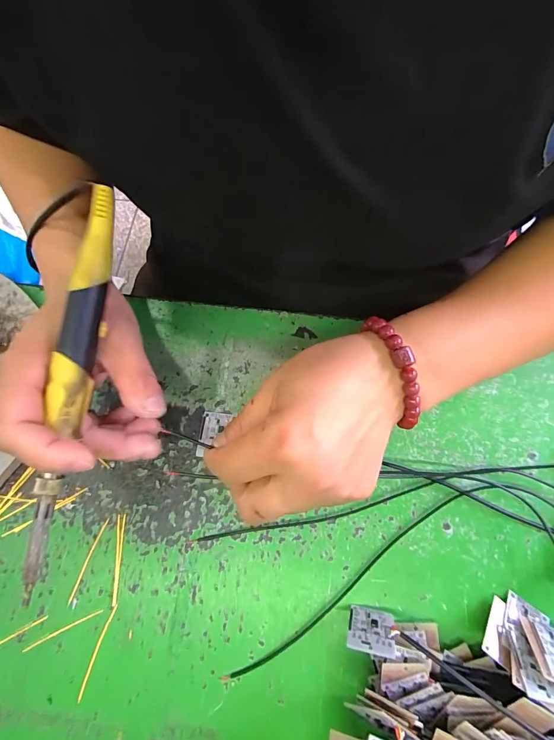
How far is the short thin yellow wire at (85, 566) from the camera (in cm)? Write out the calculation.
Opposite edges: (107, 519), (67, 606)
Actual size ≈ 6.3 cm
Size in pixels = √((107 − 67)² + (606 − 519)²) = 96 px
Focal length ≈ 360 px
Distance = focal length × actual size / size in pixels = 360 × 6.3 / 96 = 23.6 cm
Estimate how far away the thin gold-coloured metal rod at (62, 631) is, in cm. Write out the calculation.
Opposite edges: (21, 651), (103, 609)
Actual size ≈ 5.7 cm
Size in pixels = √((103 − 21)² + (651 − 609)²) = 92 px
Distance = focal length × actual size / size in pixels = 360 × 5.7 / 92 = 22.3 cm
